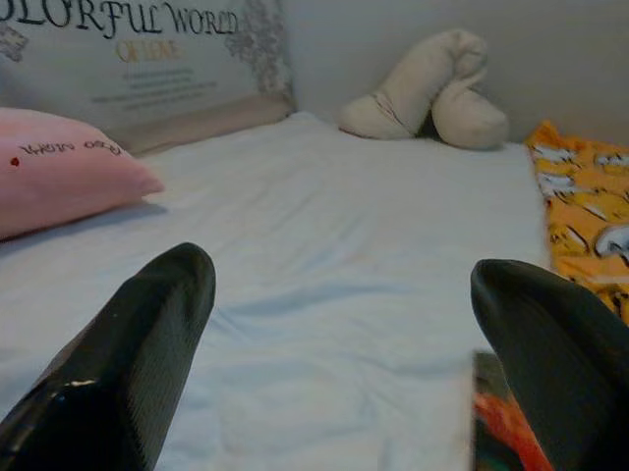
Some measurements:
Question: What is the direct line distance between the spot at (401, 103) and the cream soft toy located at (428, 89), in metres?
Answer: 0.077 meters or so.

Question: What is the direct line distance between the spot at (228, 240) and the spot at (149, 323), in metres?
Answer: 0.479 meters or so.

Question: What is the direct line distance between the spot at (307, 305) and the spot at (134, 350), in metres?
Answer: 0.359 meters or so.

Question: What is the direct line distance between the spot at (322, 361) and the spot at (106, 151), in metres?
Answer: 0.415 meters or so.

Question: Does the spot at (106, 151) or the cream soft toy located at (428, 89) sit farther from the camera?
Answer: the cream soft toy located at (428, 89)

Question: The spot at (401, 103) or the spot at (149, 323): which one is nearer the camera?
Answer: It looks like the spot at (149, 323) is nearer.

